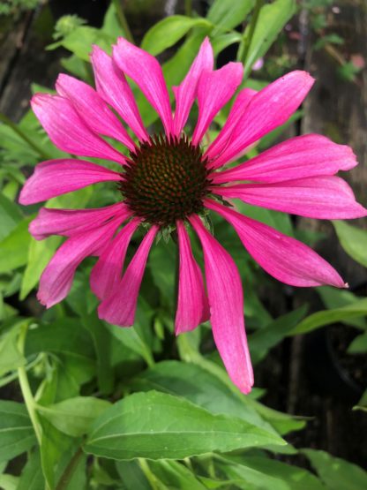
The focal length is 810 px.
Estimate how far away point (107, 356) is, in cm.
32.7
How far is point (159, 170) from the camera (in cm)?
28.1
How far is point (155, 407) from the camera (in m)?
0.261
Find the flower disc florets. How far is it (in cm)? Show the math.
Pixel: (165, 180)
Opposite edges: (142, 217), (190, 142)
Apparent size = √((190 − 142)² + (217 − 142)²) = 89 px
Real size ≈ 3.1 cm
Depth = focal length × real size / apparent size = 810 × 3.1 / 89 = 28.2 cm
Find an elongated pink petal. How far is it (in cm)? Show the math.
Pixel: (226, 308)
Opposite edges: (196, 216), (245, 391)
Apparent size = √((245 − 196)² + (391 − 216)²) = 182 px
Real size ≈ 5.6 cm
Depth = focal length × real size / apparent size = 810 × 5.6 / 182 = 24.9 cm
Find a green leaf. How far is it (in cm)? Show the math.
Pixel: (168, 430)
Opposite edges: (93, 428), (283, 441)
Apparent size = √((283 − 93)² + (441 − 428)²) = 190 px
Real size ≈ 6.0 cm
Depth = focal length × real size / apparent size = 810 × 6.0 / 190 = 25.6 cm
